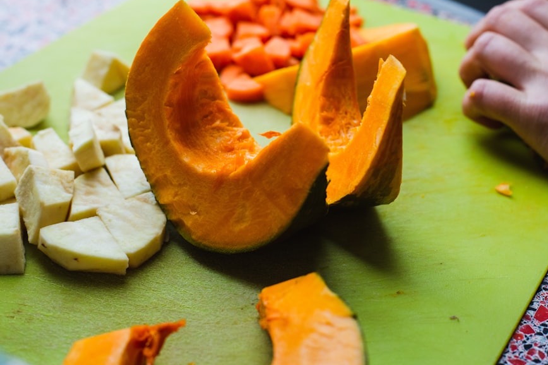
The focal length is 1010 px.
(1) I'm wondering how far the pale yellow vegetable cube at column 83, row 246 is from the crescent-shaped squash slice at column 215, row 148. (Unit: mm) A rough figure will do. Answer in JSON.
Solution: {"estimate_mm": 98}
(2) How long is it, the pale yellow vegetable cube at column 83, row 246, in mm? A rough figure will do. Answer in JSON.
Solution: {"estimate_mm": 50}
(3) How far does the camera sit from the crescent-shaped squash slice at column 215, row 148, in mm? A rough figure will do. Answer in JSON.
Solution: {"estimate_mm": 604}
